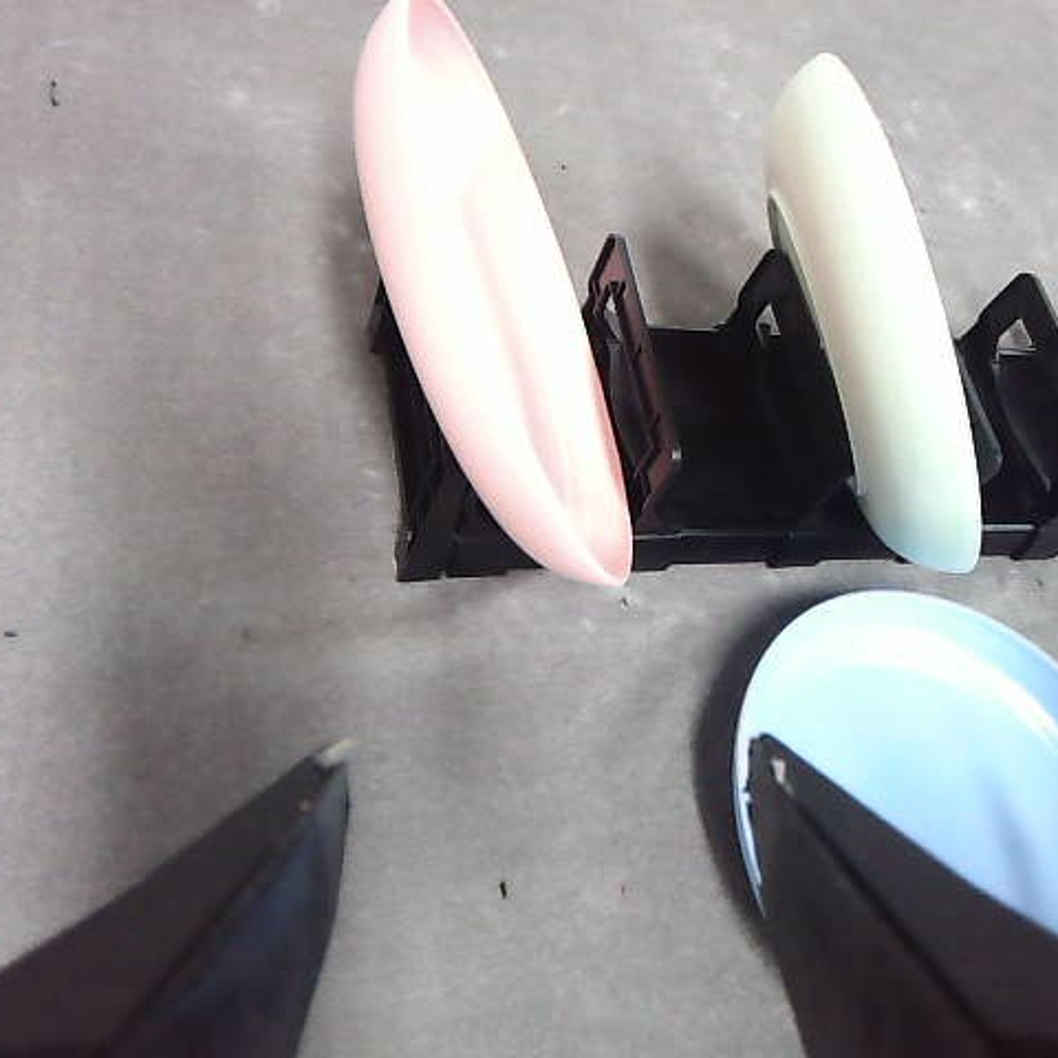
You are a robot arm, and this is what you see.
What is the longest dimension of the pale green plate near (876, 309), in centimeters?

17.5 centimeters.

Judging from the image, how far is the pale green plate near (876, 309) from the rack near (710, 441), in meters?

0.149 meters.

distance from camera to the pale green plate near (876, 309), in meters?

0.299 meters.

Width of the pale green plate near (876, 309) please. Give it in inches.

1.6 inches.

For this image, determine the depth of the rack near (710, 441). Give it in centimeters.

44.4 centimeters.

